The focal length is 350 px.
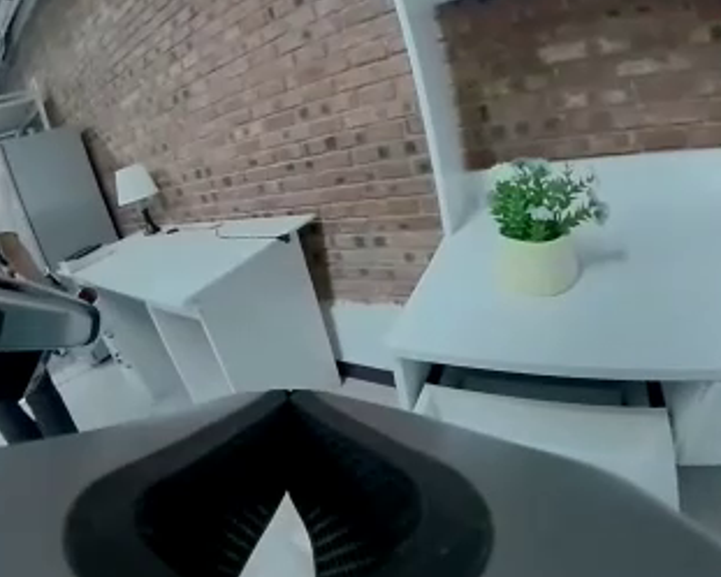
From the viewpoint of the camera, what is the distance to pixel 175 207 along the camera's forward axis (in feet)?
5.163

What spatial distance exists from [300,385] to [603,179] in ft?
3.553

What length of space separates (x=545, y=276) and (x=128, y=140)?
6.347 ft

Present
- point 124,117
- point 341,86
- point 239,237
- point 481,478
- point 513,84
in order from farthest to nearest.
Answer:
point 124,117 → point 239,237 → point 341,86 → point 513,84 → point 481,478

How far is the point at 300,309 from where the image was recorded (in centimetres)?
119.8

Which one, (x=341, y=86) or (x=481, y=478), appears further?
(x=341, y=86)

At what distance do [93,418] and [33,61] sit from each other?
260.9 cm

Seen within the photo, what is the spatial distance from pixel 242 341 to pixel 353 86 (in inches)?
32.30

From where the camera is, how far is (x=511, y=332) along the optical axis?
1.470ft

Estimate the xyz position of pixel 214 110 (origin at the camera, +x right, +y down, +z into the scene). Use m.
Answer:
(-0.560, -0.694, 1.166)

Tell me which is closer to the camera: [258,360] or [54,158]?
[258,360]

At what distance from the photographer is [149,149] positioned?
4.743 ft

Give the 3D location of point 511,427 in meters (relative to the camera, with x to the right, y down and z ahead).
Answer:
(0.226, 0.209, 0.515)

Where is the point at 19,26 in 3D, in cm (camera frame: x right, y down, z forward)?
(-259.8, -196.5, 142.0)

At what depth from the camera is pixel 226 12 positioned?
36.29 inches

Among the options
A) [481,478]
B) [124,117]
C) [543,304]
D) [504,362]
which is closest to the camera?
[481,478]

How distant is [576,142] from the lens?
782mm

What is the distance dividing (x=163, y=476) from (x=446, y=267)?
60.3cm

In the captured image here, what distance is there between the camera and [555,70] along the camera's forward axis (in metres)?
0.711

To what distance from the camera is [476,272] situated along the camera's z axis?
0.589 meters

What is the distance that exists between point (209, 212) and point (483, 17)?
4.310ft

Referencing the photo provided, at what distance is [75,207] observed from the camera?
5.334 ft

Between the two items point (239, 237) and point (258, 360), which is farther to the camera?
point (239, 237)
